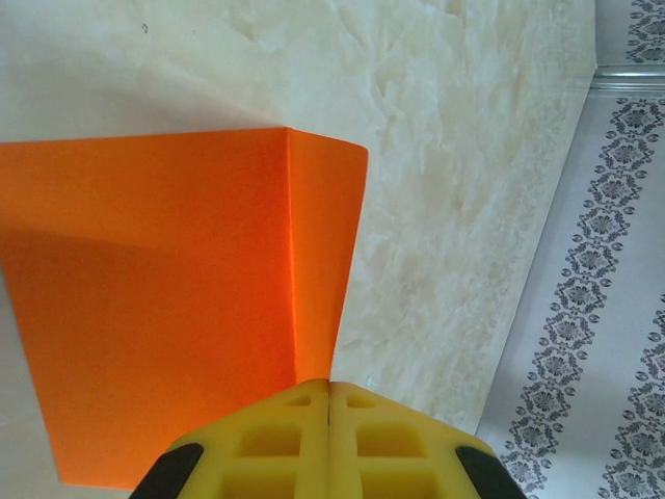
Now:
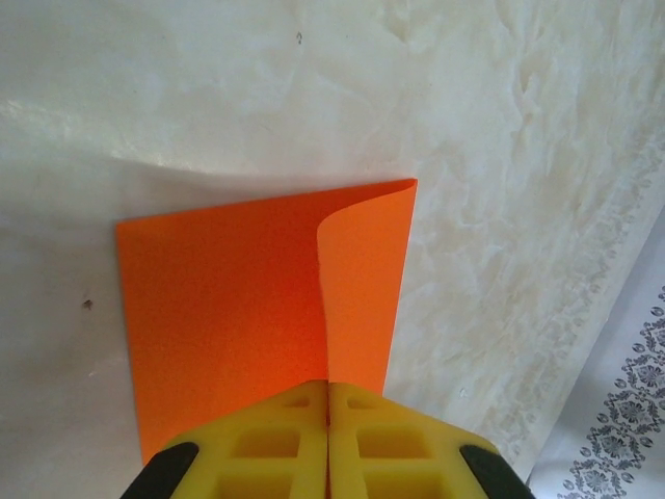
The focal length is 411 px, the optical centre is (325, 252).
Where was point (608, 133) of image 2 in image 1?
[477, 140]
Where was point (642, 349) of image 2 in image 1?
[547, 342]
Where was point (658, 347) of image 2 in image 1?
[559, 339]
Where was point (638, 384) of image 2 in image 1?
[546, 374]
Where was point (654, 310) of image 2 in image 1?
[552, 306]
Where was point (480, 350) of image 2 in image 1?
[381, 339]
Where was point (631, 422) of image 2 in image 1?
[544, 411]
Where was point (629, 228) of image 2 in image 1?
[518, 230]
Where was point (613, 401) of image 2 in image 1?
[528, 394]
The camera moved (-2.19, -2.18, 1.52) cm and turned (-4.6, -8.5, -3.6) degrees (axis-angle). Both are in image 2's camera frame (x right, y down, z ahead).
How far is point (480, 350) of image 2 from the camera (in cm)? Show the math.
In image 1: (381, 339)
Lens distortion: small
Corrected for the turn = (381, 339) rotated by (4.6, 8.5, 3.6) degrees = (439, 312)
Parallax in x = 439 - 480 = -41 px
Pixels from centre = 439 - 325 = 114 px
Depth = (focal length · move right - pixels from centre · move ahead) / parallax = (411 · (-2.19) - 114 · 1.52) / (-41) = (-900.09 - 173.28) / (-41) = -1073.37 / (-41) = 26.2 cm
